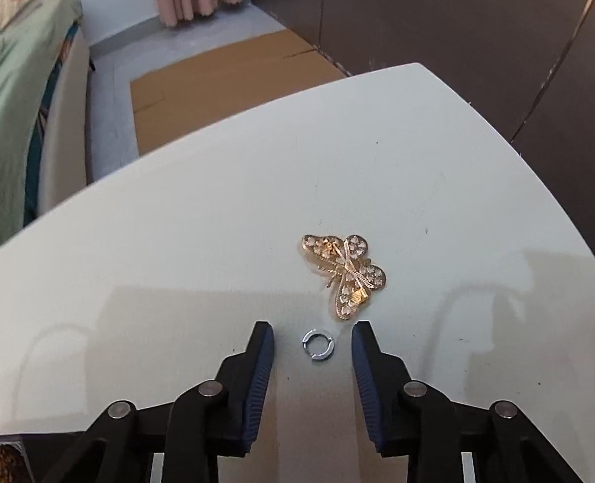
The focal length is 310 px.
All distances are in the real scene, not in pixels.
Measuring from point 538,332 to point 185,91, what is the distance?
1066mm

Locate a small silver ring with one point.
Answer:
(318,346)

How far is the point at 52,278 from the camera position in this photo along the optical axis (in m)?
0.14

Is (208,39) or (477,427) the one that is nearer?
(477,427)

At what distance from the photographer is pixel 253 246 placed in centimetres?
14.5

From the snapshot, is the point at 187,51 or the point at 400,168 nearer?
the point at 400,168

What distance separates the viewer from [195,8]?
41.99 inches

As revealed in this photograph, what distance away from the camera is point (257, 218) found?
152mm

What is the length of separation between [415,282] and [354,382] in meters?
0.05

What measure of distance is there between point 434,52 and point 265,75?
22.15 inches

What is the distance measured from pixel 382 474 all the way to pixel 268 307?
3.53 inches

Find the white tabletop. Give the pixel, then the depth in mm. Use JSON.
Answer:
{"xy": [188, 253], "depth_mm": 144}

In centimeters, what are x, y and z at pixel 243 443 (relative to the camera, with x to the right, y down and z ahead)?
(-1.3, 4.6, 5.9)

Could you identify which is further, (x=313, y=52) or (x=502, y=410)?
(x=313, y=52)

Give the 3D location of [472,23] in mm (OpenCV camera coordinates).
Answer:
(326, -422, 410)

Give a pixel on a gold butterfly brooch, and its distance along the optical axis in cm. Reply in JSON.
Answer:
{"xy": [347, 273], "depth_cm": 13.4}

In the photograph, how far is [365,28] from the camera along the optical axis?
2.276 ft

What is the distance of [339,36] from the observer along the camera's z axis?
0.81m

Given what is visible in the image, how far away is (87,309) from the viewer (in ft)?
0.43

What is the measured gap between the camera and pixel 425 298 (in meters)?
0.13
